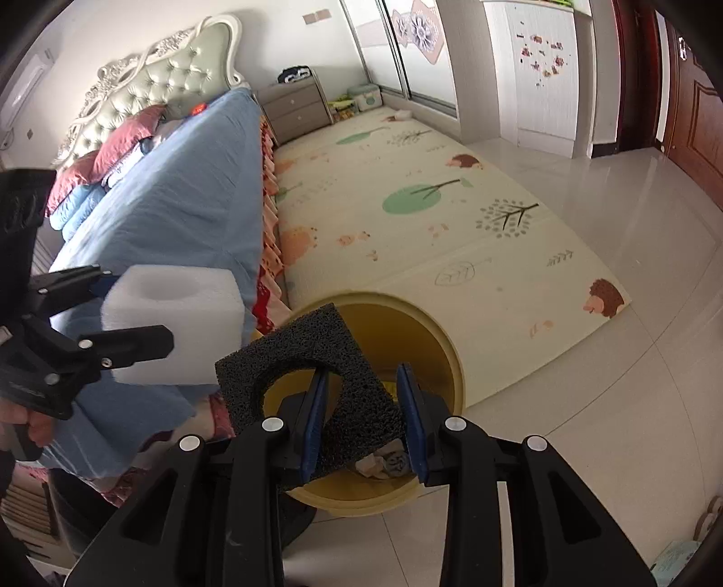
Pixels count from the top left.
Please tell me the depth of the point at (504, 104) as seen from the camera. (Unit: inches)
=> about 34.9in
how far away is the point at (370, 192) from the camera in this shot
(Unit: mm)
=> about 980mm
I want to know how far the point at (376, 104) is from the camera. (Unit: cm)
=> about 163.8cm
